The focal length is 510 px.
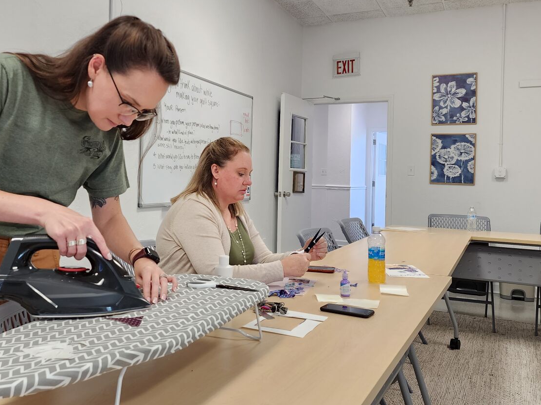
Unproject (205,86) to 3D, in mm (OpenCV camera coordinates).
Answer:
(-522, -924, 3968)

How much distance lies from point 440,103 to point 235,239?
13.5 ft

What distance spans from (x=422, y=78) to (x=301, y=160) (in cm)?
157

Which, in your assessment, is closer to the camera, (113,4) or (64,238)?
(64,238)

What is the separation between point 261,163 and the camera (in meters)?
5.05

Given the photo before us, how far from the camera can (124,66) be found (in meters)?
1.02

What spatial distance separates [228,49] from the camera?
14.2 ft

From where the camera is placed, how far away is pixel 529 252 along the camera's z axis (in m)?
3.75

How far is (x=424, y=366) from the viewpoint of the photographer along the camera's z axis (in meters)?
3.07

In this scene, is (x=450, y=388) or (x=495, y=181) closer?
(x=450, y=388)

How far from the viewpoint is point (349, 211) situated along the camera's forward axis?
734 centimetres

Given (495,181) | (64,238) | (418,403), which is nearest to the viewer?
(64,238)

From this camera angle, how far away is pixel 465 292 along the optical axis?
3.93 m

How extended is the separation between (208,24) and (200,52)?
278 mm

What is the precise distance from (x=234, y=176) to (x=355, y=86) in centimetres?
417

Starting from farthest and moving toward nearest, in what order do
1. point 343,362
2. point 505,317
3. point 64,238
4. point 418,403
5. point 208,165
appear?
point 505,317 > point 418,403 > point 208,165 > point 343,362 > point 64,238

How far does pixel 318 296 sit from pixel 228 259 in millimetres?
353

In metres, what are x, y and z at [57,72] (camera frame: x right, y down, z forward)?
(-0.44, -0.27, 1.02)

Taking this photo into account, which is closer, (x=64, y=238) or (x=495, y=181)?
(x=64, y=238)

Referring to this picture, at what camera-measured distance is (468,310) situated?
176 inches

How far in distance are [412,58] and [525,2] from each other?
3.79 ft

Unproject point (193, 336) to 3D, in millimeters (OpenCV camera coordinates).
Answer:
(-130, 225, 865)

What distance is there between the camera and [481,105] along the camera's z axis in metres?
5.37
